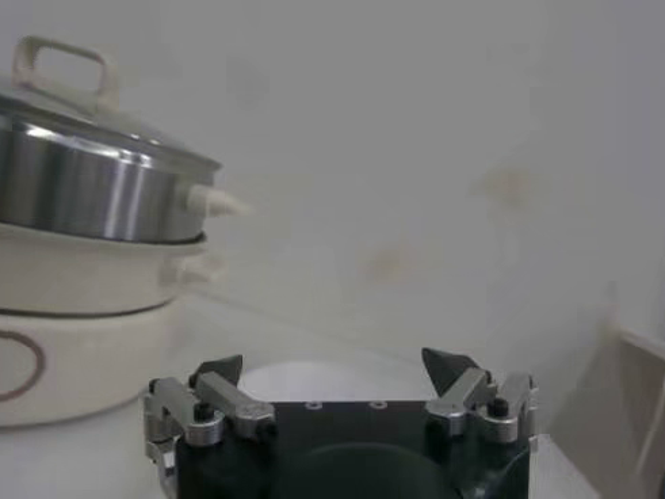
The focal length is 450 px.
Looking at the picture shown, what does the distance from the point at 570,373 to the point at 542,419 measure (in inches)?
3.58

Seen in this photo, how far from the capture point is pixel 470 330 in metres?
0.73

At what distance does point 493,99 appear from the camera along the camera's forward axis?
682 mm

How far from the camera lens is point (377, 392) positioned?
1.847 ft

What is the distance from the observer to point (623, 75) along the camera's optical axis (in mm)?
673

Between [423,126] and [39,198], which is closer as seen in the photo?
[39,198]

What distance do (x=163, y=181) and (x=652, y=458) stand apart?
649 millimetres

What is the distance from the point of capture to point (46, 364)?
298 millimetres

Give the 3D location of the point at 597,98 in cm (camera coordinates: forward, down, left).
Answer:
(67.8, -22.4, -39.3)

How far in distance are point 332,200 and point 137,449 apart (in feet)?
1.53

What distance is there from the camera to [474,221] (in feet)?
2.32

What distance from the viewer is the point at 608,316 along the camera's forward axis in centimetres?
72.2

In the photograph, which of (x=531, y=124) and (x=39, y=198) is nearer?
(x=39, y=198)

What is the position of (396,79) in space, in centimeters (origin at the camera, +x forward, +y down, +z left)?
(68.3, -25.6, -9.5)

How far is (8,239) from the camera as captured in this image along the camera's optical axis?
0.26 meters

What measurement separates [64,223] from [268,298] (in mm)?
470

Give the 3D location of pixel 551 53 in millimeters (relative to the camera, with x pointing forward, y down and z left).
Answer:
(671, -288, -322)

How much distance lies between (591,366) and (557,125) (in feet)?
1.27

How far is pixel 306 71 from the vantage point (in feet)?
2.26

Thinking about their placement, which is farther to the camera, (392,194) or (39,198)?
(392,194)

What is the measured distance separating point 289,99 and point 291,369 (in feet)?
1.35
